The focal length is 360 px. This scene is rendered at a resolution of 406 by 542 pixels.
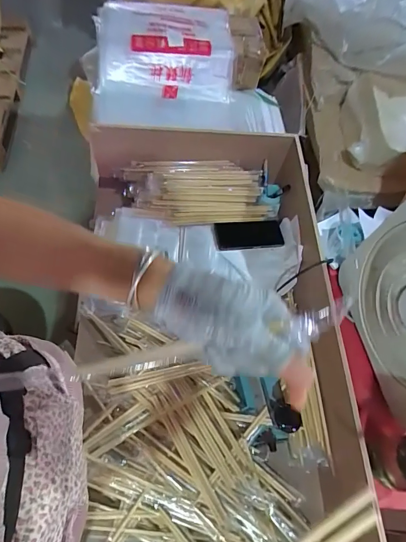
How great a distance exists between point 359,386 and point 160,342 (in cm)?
40.4

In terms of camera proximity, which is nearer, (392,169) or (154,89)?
(154,89)

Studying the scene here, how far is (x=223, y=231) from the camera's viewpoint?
90.7 centimetres

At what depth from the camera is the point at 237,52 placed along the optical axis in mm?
1281

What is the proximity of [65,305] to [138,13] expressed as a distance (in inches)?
41.91

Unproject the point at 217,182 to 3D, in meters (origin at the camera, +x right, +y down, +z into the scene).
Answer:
(0.035, -0.227, 0.941)

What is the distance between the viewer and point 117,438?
2.167 ft

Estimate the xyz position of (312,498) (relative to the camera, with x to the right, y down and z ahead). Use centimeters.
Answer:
(20.0, 41.6, 66.0)

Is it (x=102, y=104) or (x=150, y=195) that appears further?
(x=102, y=104)

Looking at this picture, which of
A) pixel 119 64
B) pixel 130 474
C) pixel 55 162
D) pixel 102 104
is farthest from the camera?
pixel 55 162

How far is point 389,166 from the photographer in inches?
54.27

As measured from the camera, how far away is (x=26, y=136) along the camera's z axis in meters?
1.65

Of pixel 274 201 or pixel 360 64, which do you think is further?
pixel 360 64

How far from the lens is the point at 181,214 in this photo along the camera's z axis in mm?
907

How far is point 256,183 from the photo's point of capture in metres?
0.96

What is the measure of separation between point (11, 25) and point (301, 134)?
1595mm

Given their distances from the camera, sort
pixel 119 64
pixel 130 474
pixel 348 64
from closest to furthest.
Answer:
1. pixel 130 474
2. pixel 119 64
3. pixel 348 64

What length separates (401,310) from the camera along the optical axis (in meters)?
0.60

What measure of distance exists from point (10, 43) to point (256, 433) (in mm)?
2126

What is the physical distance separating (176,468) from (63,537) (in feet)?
1.01

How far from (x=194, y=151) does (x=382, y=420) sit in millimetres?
715

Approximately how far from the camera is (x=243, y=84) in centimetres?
135.5

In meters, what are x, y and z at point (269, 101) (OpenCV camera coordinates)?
(0.238, -0.610, 1.331)
